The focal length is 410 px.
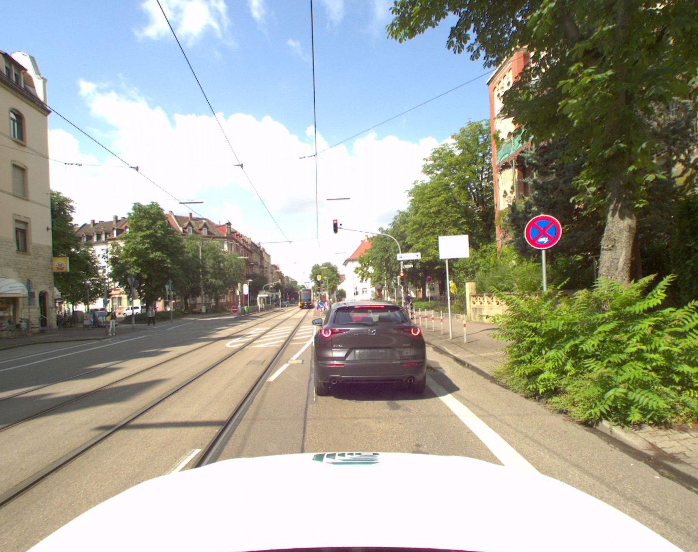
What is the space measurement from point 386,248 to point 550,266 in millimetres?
31781

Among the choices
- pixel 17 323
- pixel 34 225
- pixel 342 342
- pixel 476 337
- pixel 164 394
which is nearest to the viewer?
pixel 342 342

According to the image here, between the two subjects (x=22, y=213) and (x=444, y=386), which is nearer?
(x=444, y=386)

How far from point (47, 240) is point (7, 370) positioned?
1989 centimetres

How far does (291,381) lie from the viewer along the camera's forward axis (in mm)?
7641

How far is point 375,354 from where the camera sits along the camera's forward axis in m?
6.21

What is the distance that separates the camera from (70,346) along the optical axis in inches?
778

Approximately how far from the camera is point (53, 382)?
8.55 meters

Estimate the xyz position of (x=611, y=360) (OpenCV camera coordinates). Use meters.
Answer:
(3.18, 1.02, 5.01)

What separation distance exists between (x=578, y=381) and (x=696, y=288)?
4579 mm

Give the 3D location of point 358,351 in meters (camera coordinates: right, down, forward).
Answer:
(0.13, 1.16, 6.22)

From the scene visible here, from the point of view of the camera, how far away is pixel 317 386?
6.00m

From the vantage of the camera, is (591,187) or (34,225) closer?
(591,187)

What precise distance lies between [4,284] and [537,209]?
27.4 metres

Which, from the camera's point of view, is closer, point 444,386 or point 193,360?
point 444,386

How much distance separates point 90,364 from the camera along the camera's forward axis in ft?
38.0

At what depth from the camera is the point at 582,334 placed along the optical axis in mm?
5620

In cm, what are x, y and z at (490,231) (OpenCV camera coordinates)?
(1187, -362, 3511)

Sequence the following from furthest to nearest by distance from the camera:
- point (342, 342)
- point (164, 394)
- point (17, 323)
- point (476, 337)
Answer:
1. point (17, 323)
2. point (476, 337)
3. point (164, 394)
4. point (342, 342)

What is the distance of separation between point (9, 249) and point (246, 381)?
82.1 ft

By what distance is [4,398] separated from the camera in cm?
710

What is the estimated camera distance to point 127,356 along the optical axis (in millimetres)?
12918

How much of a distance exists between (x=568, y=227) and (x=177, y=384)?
433 inches
